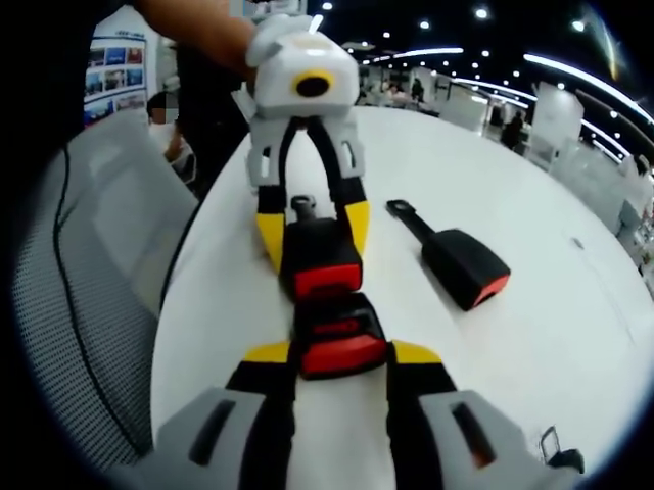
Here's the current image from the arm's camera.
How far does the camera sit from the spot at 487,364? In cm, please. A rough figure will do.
11 cm, roughly.
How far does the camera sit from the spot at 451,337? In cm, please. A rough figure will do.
The depth is 13 cm.
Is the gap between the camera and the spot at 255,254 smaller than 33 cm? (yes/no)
Yes.
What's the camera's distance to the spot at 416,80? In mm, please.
The depth is 4088 mm.
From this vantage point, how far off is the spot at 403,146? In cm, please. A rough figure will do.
About 46 cm from the camera.
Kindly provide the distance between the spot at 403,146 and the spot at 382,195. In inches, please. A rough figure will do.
It comes to 11 in.
